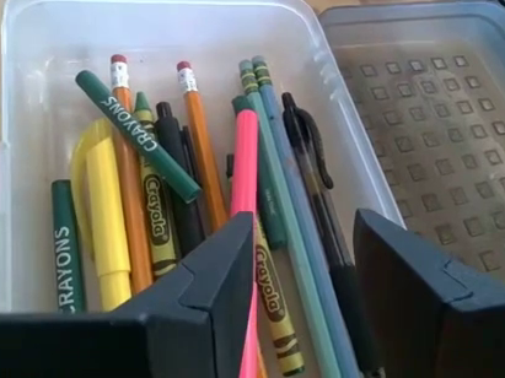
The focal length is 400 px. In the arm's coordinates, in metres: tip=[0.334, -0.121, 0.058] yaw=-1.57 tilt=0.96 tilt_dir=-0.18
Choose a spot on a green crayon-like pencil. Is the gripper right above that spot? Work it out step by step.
Green crayon-like pencil: at (122, 118)
Going straight down, the gripper lands at: (249, 291)
Offset right in the image ≈ -0.061 m
Offset up in the image ≈ 0.061 m
Image right, in the arm's axes = (cos(yaw), sin(yaw)) = (cos(-1.57), sin(-1.57)) = (0.001, -1.000)
Image up, in the arm's axes = (-sin(yaw), cos(yaw)) = (1.000, 0.001)
Move = offset right × image right + offset up × image up = -0.061 × (0.001, -1.000) + 0.061 × (1.000, 0.001) = (0.061, 0.061) m
Target = tip + move = (0.334, -0.121) + (0.061, 0.061) = (0.395, -0.060) m
Distance to move = √(0.061² + 0.061²) = 0.086 m
Lined up (within 0.02 m)? 0.086 ≥ 0.02, so no
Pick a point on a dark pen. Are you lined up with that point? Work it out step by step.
Dark pen: at (299, 120)
Going straight down, the gripper lands at: (249, 291)
Offset right in the image ≈ 0.019 m
Offset up in the image ≈ 0.079 m
Image right, in the arm's axes = (cos(yaw), sin(yaw)) = (cos(-1.57), sin(-1.57)) = (0.001, -1.000)
Image up, in the arm's axes = (-sin(yaw), cos(yaw)) = (1.000, 0.001)
Move = offset right × image right + offset up × image up = 0.019 × (0.001, -1.000) + 0.079 × (1.000, 0.001) = (0.079, -0.019) m
Target = tip + move = (0.334, -0.121) + (0.079, -0.019) = (0.413, -0.140) m
Distance to move = √(0.079² + (-0.019)²) = 0.081 m
Lined up (within 0.02 m)? 0.081 ≥ 0.02, so no
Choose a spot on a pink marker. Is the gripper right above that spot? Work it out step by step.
Pink marker: at (245, 171)
Going straight down, the gripper lands at: (249, 291)
Offset right in the image ≈ -0.008 m
Offset up in the image ≈ 0.045 m
Image right, in the arm's axes = (cos(yaw), sin(yaw)) = (cos(-1.57), sin(-1.57)) = (0.001, -1.000)
Image up, in the arm's axes = (-sin(yaw), cos(yaw)) = (1.000, 0.001)
Move = offset right × image right + offset up × image up = -0.008 × (0.001, -1.000) + 0.045 × (1.000, 0.001) = (0.045, 0.008) m
Target = tip + move = (0.334, -0.121) + (0.045, 0.008) = (0.379, -0.113) m
Distance to move = √(0.045² + 0.008²) = 0.046 m
Lined up (within 0.02 m)? 0.046 ≥ 0.02, so no
